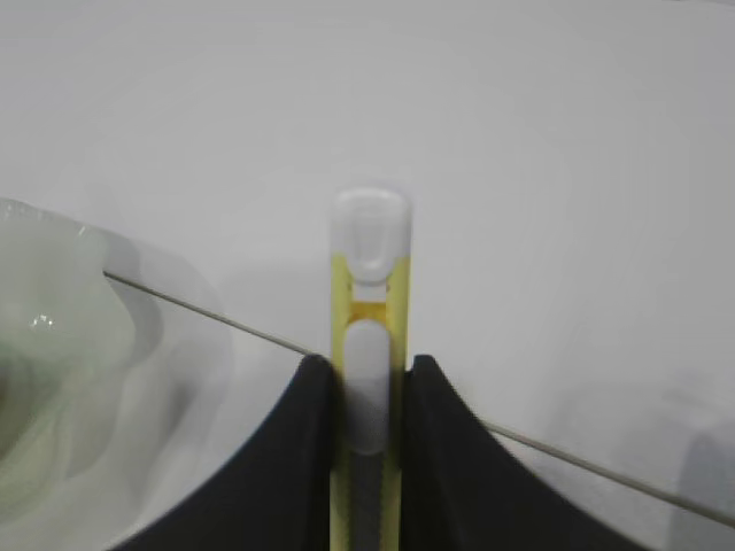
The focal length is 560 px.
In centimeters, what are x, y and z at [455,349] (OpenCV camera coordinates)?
(5.1, 5.8, 33.9)

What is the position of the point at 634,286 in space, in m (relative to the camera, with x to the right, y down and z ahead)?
(0.174, 0.022, 0.373)

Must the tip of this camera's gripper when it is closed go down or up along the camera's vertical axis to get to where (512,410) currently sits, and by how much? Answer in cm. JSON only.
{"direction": "down", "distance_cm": 6.2}

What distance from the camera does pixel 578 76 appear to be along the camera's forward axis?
52.4 centimetres

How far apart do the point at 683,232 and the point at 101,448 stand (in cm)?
39.6

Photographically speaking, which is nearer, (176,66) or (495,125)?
(495,125)

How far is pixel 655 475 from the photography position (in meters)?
0.295

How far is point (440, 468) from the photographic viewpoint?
0.257 ft

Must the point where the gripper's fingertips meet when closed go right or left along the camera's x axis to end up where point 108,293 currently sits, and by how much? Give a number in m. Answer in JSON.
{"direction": "left", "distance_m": 0.135}

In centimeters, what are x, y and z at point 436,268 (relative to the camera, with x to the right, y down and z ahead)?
(4.5, 1.0, 37.8)

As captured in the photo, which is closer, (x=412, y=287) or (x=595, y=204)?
(x=412, y=287)

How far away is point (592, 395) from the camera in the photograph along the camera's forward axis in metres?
0.323

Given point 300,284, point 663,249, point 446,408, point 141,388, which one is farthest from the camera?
point 663,249

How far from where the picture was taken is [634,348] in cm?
34.3

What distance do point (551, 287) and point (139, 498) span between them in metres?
0.268

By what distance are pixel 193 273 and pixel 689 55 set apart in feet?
1.658

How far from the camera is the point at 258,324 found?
34.7 centimetres

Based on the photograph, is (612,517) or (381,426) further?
(612,517)

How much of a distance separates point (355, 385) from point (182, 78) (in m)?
0.466

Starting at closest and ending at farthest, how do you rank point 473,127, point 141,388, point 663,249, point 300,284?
point 141,388 → point 300,284 → point 663,249 → point 473,127

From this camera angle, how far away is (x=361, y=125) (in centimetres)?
47.0

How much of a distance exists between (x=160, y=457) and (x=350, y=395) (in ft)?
0.746

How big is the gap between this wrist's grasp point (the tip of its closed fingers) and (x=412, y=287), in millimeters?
248

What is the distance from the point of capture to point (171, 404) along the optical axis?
31.1 centimetres

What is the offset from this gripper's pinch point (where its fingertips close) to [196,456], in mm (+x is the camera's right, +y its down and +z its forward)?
(-88, 79, 172)

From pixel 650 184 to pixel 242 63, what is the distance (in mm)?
364

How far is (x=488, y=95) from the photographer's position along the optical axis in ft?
1.646
